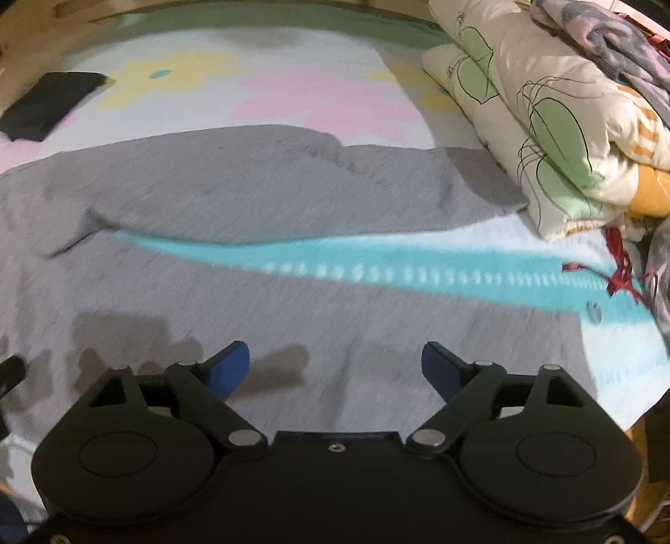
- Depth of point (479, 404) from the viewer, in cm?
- Roughly 7.0 centimetres
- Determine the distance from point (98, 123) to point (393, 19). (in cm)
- Roughly 97.9 centimetres
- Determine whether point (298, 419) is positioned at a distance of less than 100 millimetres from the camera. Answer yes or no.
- No
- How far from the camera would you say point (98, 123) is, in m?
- Roughly 0.404 metres
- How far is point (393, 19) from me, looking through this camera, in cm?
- Roughly 79.2 centimetres
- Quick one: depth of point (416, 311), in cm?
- Roughly 31.0 centimetres
